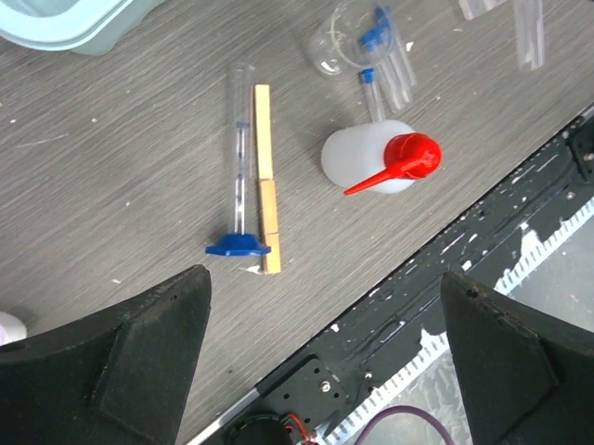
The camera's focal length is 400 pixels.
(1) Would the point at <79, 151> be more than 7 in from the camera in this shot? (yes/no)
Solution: yes
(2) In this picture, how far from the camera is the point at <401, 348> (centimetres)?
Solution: 45.3 cm or so.
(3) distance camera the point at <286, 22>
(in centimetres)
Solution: It's about 37.3 cm away.
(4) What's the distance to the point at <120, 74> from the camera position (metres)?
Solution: Approximately 0.344 m.
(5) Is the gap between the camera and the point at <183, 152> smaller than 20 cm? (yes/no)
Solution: no
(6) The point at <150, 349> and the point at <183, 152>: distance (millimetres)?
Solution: It's about 287 mm.
